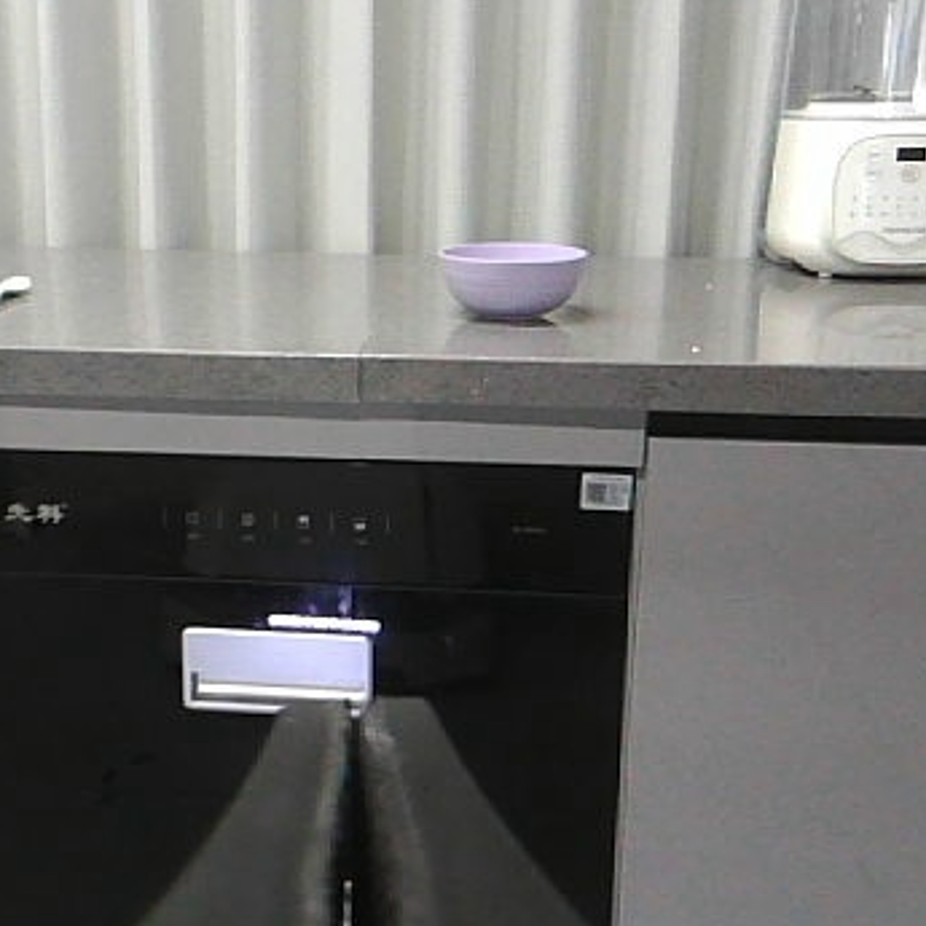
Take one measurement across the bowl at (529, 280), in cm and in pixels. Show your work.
Physical size ≈ 11.7 cm
Opposite edges: (446, 280), (578, 280)
Size in pixels = 578 - 446 = 132 px
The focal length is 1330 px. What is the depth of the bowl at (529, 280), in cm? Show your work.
Depth = focal length × physical size / size in pixels = 1330 × 11.7 / 132 = 117.9 cm
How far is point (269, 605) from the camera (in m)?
1.10
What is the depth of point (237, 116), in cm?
162.3
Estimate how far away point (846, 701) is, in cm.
105.9
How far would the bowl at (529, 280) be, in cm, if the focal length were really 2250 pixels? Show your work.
Depth = focal length × physical size / size in pixels = 2250 × 11.7 / 132 = 199.4 cm
